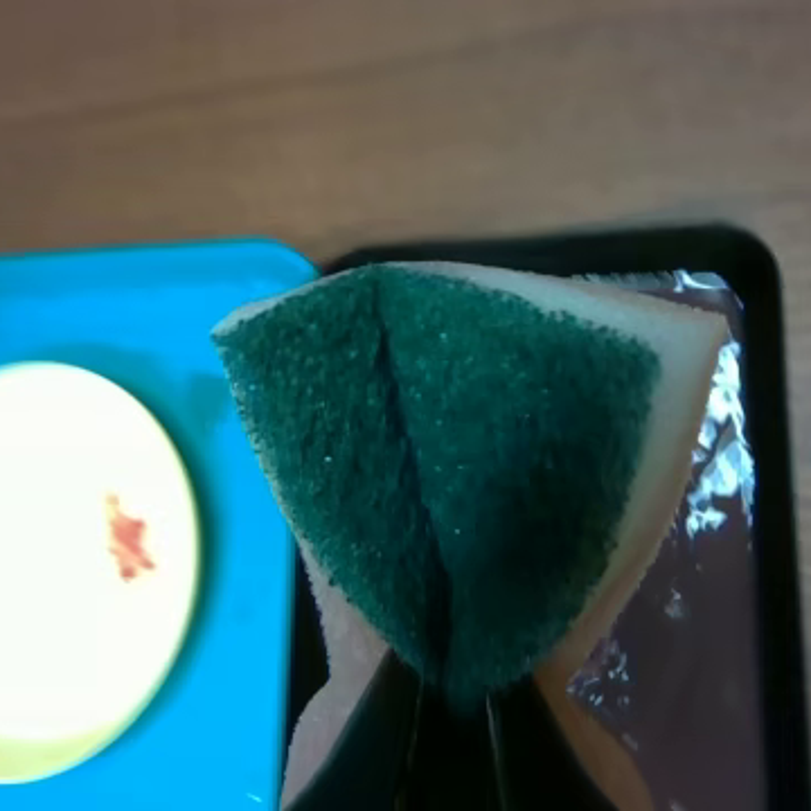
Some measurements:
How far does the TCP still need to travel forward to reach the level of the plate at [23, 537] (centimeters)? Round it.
22 cm.
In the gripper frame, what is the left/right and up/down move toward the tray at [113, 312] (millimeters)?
The gripper should go 175 mm left and 42 mm down.
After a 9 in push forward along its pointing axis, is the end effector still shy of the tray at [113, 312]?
Yes
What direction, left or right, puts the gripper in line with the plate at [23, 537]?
From what I can see, left.
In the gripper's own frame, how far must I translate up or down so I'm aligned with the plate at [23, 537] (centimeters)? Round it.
The gripper should go 14 cm down.
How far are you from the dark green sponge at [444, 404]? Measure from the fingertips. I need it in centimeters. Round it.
About 4 cm.
